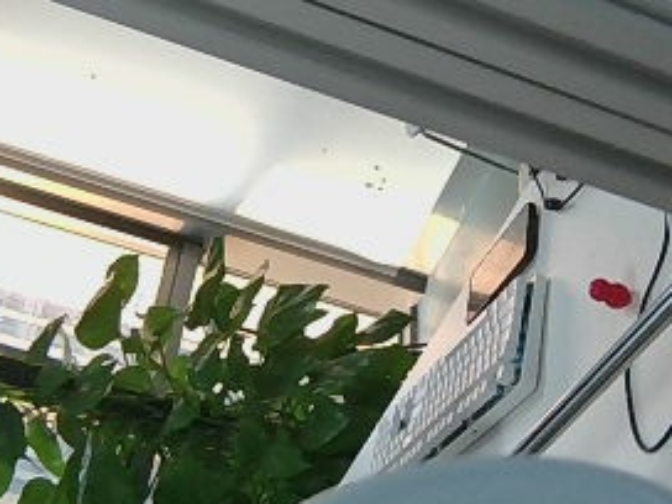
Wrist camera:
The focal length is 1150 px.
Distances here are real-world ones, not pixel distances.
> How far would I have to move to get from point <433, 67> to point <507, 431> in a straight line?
The straight-line distance between point <433, 67> and point <507, 431> is 797 millimetres.
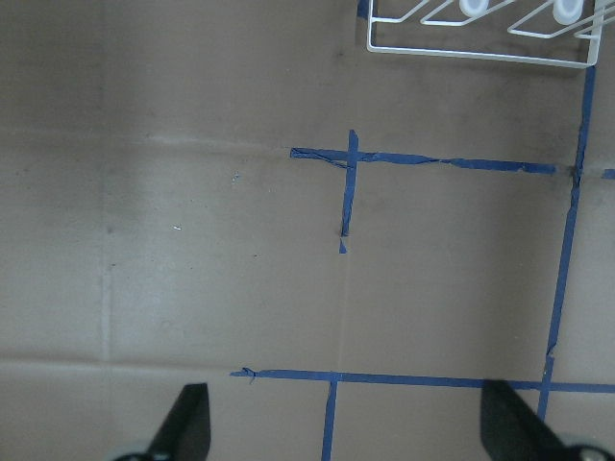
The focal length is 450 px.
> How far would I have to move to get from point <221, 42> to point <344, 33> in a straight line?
The straight-line distance between point <221, 42> and point <344, 33> is 121 millimetres.
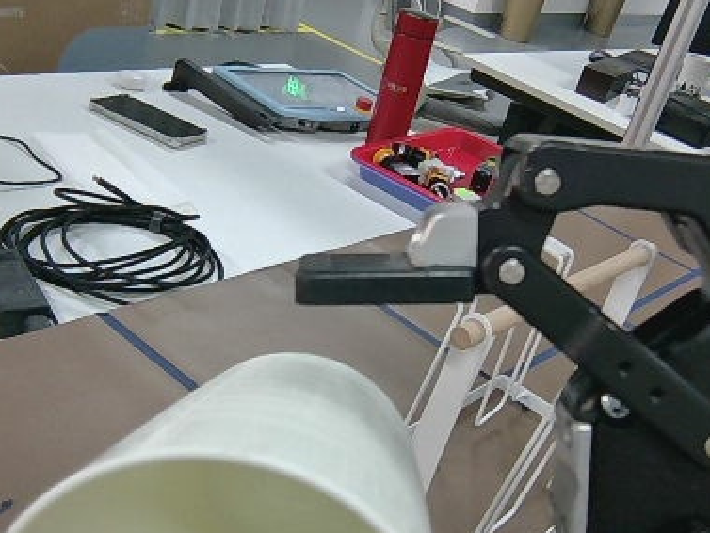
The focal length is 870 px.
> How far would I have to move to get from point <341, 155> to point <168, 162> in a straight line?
The straight-line distance between point <341, 155> and point <168, 162> is 301 millimetres.
